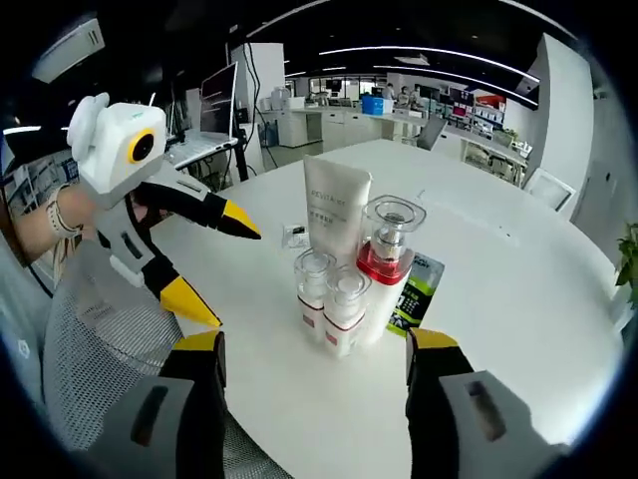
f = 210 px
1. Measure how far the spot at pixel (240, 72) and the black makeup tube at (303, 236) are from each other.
I don't see any black makeup tube in this image.
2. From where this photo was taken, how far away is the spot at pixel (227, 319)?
9.6 in.
